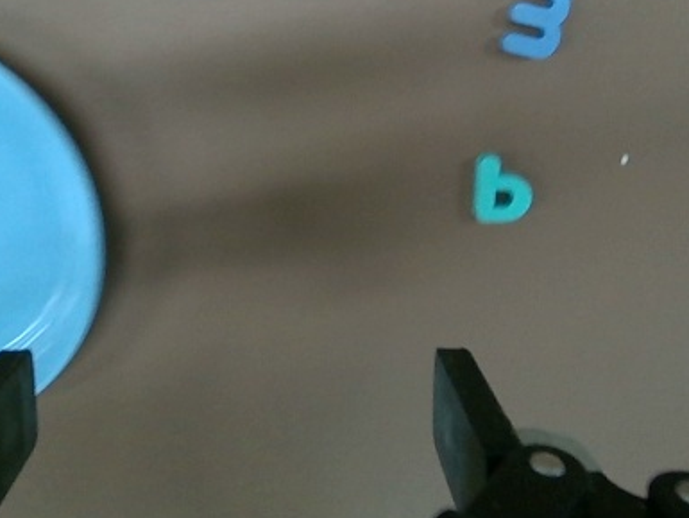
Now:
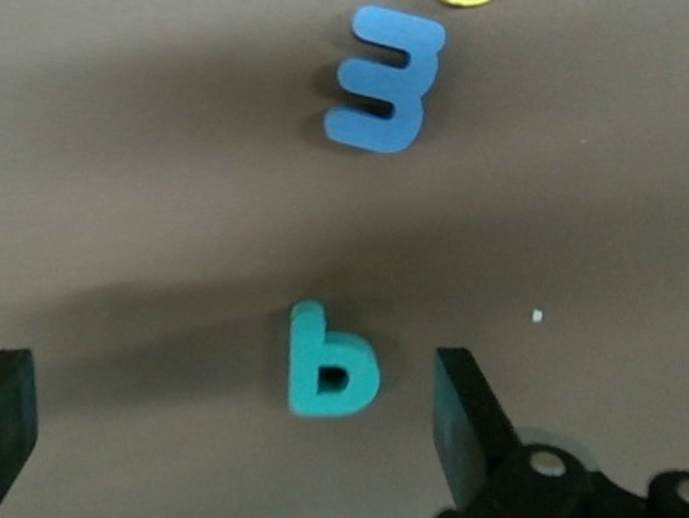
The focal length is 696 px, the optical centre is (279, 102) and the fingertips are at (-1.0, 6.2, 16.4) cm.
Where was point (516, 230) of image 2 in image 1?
[613, 106]
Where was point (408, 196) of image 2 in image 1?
[550, 86]
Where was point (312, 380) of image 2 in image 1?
[490, 200]
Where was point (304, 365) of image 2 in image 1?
[485, 191]
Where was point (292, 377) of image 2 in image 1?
[476, 199]
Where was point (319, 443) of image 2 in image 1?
[496, 238]
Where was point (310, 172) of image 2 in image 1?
[491, 72]
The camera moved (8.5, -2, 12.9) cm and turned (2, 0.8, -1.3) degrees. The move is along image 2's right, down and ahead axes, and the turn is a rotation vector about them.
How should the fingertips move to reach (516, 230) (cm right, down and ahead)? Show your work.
In image 1: (613, 106)
Lens distortion: small
With the camera's turn undone = (613, 106) rotated by (-2, -0.8, 1.3) degrees = (601, 138)
Disparity in y = 138 − 230 = -92 px
Pixels from centre = 138 − 102 = 36 px
Depth = (focal length × move down − pixels from centre × move ahead) / disparity = (696 × (-2) − 36 × 12.9) / (-92) = (-1392 − 464.4) / (-92) = -1856.4 / (-92) = 20.2 cm
Right of the camera = (x − centre x) × depth / focal length = (516 − 279) × 20.2 / 696 = 6.9 cm
Down from the camera = (y − centre y) × depth / focal length = (230 − 102) × 20.2 / 696 = 3.7 cm
Offset = (right, down, depth) − fingertips = (6.9, 3.7, 20.2) − (-1.0, 6.2, 16.4) = (7.9, -2.5, 3.8) cm
Would the fingertips close on that exact spot? no
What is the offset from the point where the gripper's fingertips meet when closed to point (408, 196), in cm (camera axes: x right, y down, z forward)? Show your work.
In image 1: (550, 86)
Lens distortion: small
With the camera's turn undone = (550, 86) rotated by (-2, -0.8, 1.3) degrees = (539, 116)
Disparity in x = 539 − 408 = 131 px
Pixels from centre = 539 − 279 = 260 px
Depth = (focal length × move right − pixels from centre × move ahead) / disparity = (696 × 8.5 − 260 × 12.9) / 131 = (5916 − 3354) / 131 = 2562 / 131 = 19.6 cm
Right of the camera = (x − centre x) × depth / focal length = (408 − 279) × 19.6 / 696 = 3.6 cm
Down from the camera = (y − centre y) × depth / focal length = (196 − 102) × 19.6 / 696 = 2.6 cm
Offset = (right, down, depth) − fingertips = (3.6, 2.6, 19.6) − (-1.0, 6.2, 16.4) = (4.6, -3.6, 3.2) cm
Would the fingertips close on that exact spot? no
